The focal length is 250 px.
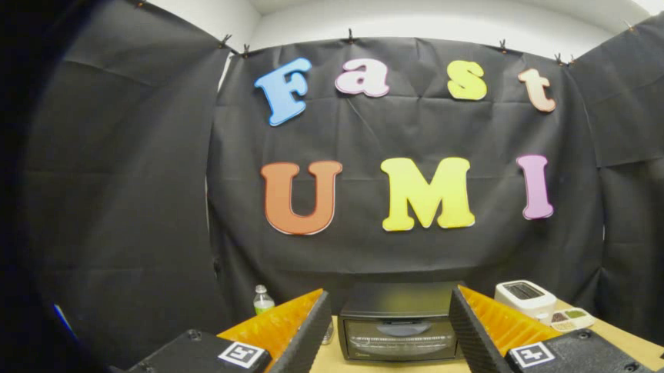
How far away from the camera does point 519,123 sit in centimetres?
80.1

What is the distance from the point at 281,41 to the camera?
1.11 metres

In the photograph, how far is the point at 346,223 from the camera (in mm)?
851

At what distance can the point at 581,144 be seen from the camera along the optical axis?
69.0 cm

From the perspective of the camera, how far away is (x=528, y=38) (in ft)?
2.90

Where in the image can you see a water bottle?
[264,298]

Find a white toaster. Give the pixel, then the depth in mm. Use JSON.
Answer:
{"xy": [525, 297], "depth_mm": 417}

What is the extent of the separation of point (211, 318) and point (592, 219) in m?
1.66

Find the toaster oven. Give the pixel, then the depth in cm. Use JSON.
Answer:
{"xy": [398, 332], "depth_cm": 41.2}

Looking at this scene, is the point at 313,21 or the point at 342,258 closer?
the point at 342,258

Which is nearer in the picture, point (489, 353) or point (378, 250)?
point (489, 353)

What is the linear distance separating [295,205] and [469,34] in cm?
135.2

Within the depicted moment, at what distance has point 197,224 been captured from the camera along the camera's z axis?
80.2 centimetres

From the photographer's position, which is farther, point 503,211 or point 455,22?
point 455,22

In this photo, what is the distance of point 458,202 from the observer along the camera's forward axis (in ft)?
2.62

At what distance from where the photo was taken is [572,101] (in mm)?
737

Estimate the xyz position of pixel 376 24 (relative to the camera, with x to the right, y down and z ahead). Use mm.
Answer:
(167, -1020, 1052)

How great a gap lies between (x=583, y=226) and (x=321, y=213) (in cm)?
112.0

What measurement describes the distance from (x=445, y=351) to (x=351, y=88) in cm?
107.2

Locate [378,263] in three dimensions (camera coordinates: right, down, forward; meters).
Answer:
(0.148, 0.300, 0.795)
